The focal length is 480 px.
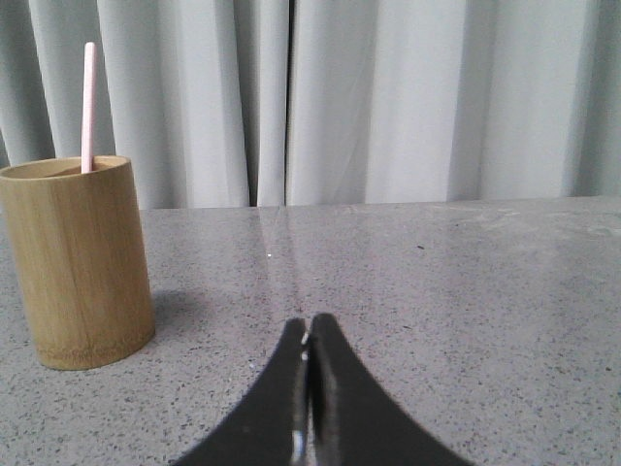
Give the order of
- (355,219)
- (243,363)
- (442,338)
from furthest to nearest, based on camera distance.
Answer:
1. (355,219)
2. (442,338)
3. (243,363)

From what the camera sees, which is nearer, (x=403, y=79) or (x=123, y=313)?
(x=123, y=313)

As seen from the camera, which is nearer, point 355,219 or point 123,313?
point 123,313

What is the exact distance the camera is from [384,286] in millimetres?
421

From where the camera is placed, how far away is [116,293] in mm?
310

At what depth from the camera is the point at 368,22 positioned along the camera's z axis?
0.647m

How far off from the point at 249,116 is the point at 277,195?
120 millimetres

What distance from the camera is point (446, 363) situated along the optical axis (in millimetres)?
307

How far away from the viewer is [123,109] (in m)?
0.666

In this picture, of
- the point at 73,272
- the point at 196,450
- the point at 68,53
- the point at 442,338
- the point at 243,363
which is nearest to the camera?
the point at 196,450

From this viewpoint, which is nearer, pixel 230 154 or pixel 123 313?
pixel 123 313

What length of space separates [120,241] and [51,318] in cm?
6.3

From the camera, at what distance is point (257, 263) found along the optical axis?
1.595 ft

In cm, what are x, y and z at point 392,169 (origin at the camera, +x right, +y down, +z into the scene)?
(12.4, -7.7, 70.0)

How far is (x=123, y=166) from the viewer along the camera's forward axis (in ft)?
1.012

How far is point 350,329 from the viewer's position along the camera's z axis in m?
0.351

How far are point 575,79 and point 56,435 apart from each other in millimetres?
685

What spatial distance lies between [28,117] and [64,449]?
591 millimetres

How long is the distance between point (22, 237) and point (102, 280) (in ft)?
0.168

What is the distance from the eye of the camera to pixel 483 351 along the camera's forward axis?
1.046 feet

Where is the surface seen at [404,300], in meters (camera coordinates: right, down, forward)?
(0.080, 0.065, 0.395)

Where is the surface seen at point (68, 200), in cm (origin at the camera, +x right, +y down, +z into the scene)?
(-14.0, -1.2, 28.1)

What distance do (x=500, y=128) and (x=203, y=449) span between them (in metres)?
0.696
